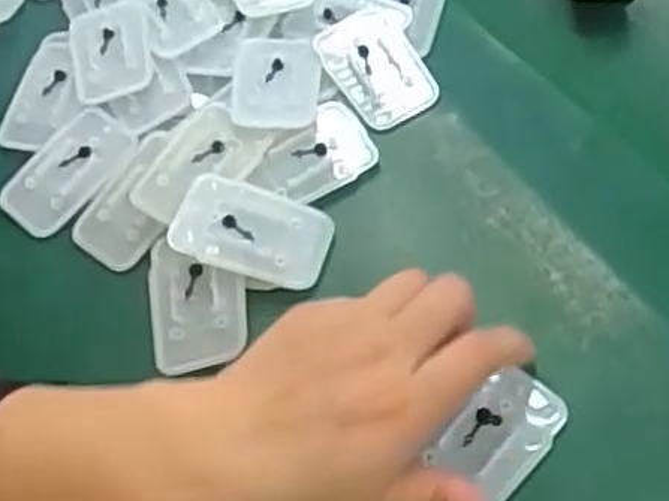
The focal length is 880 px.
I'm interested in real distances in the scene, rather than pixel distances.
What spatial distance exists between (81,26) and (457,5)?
209mm

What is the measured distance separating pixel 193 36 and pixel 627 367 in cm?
28.0

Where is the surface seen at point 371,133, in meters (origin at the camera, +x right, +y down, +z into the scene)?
(0.020, -0.060, 0.441)

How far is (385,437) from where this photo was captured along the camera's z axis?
30.9 centimetres

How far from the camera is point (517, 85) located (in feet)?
1.490

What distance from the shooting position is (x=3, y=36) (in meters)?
0.506

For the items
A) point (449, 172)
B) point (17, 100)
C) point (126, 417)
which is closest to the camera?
point (126, 417)

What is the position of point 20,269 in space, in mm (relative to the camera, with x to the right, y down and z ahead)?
(-148, 8, 431)

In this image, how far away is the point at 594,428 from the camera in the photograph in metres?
0.347

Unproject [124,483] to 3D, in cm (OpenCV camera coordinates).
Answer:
(-6.8, 7.6, 30.3)

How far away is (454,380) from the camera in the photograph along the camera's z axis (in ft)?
1.046

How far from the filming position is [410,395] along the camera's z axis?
314mm

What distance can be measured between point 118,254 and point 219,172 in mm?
61

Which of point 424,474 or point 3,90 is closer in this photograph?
point 424,474

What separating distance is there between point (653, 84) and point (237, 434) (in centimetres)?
27.0

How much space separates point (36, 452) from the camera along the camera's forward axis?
1.014 feet

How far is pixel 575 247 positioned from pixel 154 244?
194 mm

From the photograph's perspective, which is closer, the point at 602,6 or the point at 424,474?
the point at 424,474

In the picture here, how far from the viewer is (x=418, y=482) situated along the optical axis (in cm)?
32.3

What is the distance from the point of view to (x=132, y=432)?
30.8 centimetres

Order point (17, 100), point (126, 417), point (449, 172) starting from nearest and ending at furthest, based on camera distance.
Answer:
1. point (126, 417)
2. point (449, 172)
3. point (17, 100)

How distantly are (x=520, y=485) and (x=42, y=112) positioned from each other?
0.308 m

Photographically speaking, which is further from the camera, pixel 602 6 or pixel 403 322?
pixel 602 6
